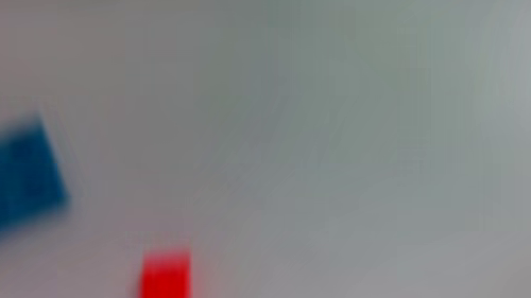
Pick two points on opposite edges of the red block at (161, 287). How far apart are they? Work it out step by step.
True span: about 1.8 cm
Edges: (140, 287), (191, 287)
Span in the image = 191 - 140 = 51 px
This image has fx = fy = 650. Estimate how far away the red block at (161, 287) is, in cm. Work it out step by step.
Distance = focal length * true span / span in the image = 650 * 1.8 / 51 = 22.9 cm
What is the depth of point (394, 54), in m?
0.304
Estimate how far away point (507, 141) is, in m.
0.292
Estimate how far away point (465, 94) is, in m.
0.300
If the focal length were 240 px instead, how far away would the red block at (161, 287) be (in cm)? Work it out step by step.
Distance = focal length * true span / span in the image = 240 * 1.8 / 51 = 8.5 cm
